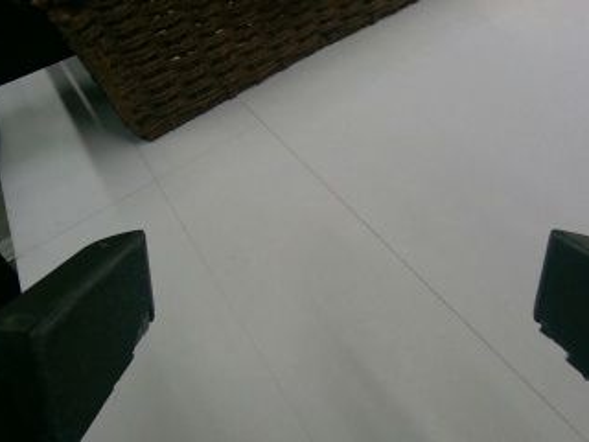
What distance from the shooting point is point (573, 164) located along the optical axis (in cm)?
24.0

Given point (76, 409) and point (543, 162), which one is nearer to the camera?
point (76, 409)

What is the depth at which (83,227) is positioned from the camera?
28.2cm

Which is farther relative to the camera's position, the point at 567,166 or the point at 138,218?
the point at 138,218

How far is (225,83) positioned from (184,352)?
0.706 ft

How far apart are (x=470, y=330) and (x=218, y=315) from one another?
0.131 m

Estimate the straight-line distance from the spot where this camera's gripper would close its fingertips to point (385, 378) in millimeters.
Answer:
105

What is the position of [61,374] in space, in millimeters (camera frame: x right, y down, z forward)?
(-35, 23, 61)

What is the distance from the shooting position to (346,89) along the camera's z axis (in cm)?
32.5

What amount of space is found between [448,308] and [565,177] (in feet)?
0.381

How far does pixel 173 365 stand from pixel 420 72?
280 millimetres

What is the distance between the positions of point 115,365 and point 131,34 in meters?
0.258

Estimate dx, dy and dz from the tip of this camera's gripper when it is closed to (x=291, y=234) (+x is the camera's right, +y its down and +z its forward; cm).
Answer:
(-1.3, 0.2, 13.4)

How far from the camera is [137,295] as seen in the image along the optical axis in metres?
0.084

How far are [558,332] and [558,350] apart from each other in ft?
0.396

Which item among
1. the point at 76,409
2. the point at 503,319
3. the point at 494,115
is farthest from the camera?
the point at 494,115

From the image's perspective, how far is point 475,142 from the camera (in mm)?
265

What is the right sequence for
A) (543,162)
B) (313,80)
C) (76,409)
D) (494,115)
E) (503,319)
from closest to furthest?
1. (76,409)
2. (503,319)
3. (543,162)
4. (494,115)
5. (313,80)

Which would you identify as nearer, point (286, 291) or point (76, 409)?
point (76, 409)

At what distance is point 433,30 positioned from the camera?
1.175 ft

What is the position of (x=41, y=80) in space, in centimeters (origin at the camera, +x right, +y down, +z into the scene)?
(-26.4, -14.7, 42.2)

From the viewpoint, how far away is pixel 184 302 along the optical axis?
9.11 inches

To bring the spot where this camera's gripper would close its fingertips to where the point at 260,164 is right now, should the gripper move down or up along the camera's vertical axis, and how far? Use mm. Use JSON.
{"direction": "up", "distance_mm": 47}

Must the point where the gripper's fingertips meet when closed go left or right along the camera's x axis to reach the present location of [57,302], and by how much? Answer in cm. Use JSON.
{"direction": "left", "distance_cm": 4.9}

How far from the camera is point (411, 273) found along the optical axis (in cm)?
21.7

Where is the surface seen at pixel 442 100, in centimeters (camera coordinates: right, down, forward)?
(11.1, -9.1, 29.7)

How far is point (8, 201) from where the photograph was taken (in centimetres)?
31.4
